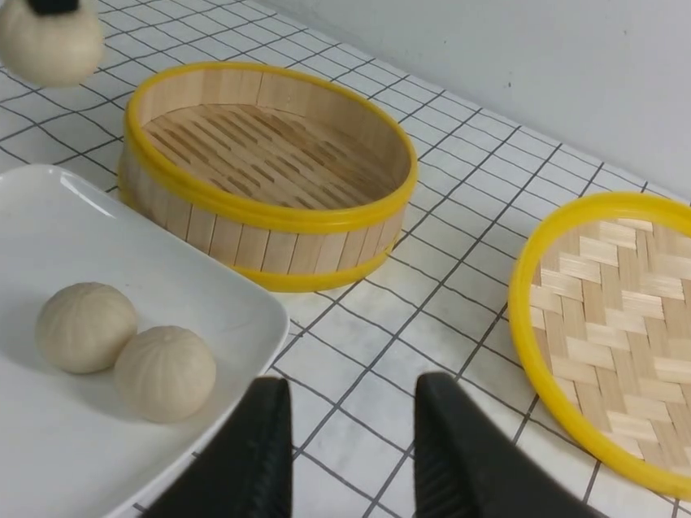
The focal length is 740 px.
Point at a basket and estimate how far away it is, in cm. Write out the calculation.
Pixel: (268, 165)
Edges: (137, 91), (395, 240)
Span in pixels = √((395 − 137)² + (240 − 91)²) = 298 px
True span ≈ 22.4 cm
Distance from the camera = focal length × true span / span in pixels = 740 × 22.4 / 298 = 55.6 cm
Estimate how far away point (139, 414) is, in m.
0.392
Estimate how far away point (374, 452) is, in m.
0.409
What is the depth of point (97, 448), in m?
0.373
